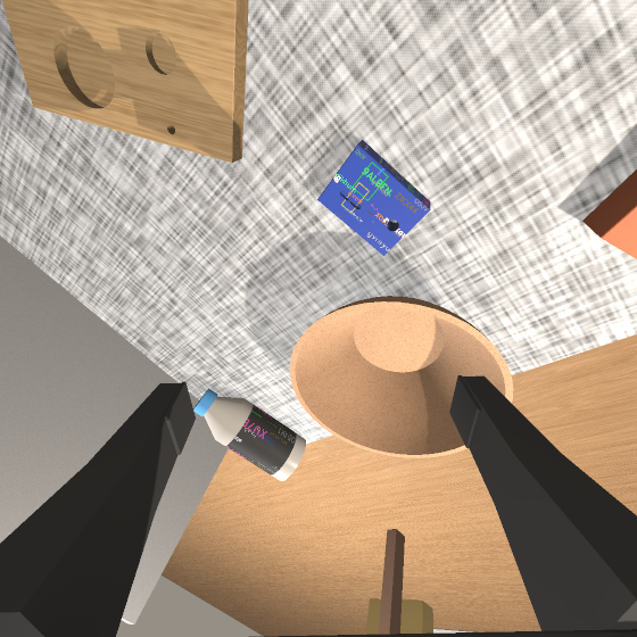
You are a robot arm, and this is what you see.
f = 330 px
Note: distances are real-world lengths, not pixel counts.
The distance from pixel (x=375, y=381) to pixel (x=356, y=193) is 7.0 inches.
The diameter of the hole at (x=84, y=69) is 1.7 inches.
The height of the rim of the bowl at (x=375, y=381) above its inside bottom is 2.5 inches.
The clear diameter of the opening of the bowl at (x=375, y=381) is 6.0 inches.
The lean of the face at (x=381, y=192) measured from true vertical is 90 degrees.
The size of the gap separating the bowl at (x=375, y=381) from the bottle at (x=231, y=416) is 4.4 inches.
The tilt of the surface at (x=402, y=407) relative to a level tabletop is 58 degrees.
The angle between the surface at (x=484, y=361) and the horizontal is 62 degrees.
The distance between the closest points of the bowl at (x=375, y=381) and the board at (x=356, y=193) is 1.1 inches.
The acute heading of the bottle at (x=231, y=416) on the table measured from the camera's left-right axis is 36 degrees.
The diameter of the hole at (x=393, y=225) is 0.3 inches.
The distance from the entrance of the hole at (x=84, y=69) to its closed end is 0.4 inches.
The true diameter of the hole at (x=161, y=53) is 0.8 inches.
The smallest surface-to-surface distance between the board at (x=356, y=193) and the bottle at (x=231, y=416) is 9.7 inches.
